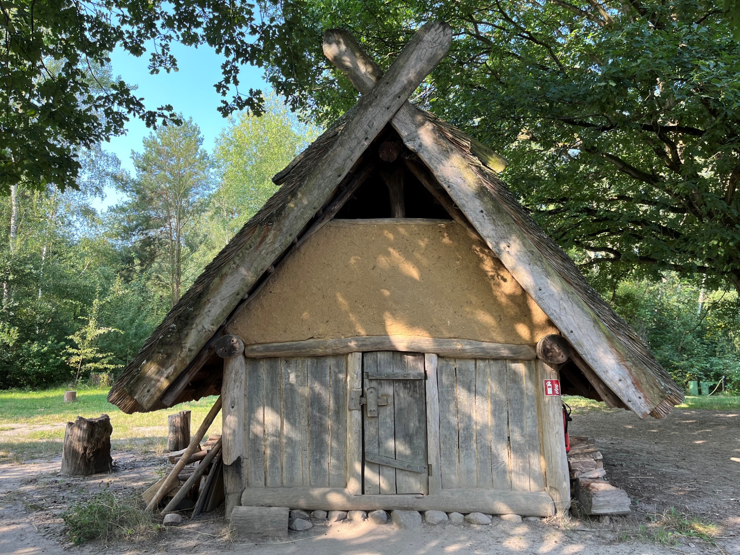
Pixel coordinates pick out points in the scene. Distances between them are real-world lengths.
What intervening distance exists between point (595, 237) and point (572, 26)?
4.39 meters

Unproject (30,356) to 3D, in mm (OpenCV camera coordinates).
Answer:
(-13196, 3082, 19328)

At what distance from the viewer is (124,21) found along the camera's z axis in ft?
23.1

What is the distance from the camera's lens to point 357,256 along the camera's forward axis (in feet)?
16.6

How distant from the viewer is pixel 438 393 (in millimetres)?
4984

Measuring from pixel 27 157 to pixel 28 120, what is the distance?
754mm

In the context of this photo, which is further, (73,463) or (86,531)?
(73,463)

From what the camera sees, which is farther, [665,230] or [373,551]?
[665,230]

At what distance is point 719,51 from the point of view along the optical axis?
6.66m

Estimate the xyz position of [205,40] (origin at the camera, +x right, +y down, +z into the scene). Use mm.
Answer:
(-2394, -3450, 7246)

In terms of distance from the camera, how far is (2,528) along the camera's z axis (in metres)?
4.85

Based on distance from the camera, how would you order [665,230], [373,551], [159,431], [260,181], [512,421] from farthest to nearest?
1. [260,181]
2. [159,431]
3. [665,230]
4. [512,421]
5. [373,551]

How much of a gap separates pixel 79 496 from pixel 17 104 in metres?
5.42

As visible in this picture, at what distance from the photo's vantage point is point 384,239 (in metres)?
5.06

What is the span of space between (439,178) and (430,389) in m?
2.07

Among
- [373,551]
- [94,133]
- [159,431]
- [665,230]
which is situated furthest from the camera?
[159,431]

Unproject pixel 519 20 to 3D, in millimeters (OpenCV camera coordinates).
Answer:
(3077, -5291, 10234)

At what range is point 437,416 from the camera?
4938mm

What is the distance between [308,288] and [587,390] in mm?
3255

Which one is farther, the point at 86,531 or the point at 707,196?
the point at 707,196

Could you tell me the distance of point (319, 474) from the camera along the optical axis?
194 inches

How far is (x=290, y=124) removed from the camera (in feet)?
97.4

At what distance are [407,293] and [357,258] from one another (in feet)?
2.00
